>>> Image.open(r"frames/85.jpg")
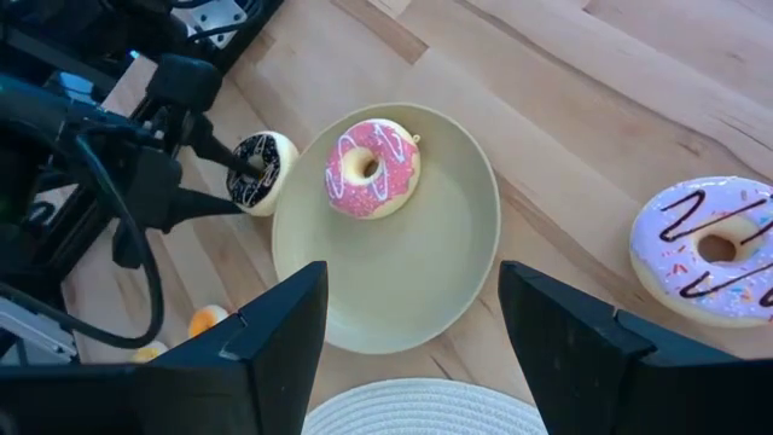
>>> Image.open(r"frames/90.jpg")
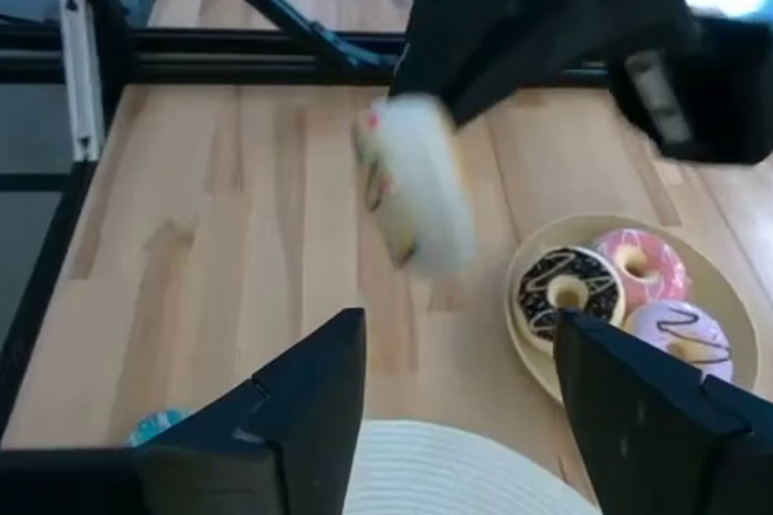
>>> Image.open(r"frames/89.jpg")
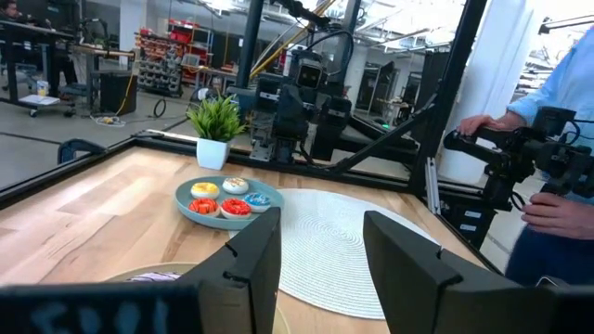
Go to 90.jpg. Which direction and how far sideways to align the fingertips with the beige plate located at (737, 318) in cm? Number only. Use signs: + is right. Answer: 23.7
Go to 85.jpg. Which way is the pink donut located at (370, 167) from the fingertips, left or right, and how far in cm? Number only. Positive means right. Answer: -2.3
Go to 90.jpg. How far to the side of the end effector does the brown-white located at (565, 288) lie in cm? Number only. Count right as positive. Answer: 9.7
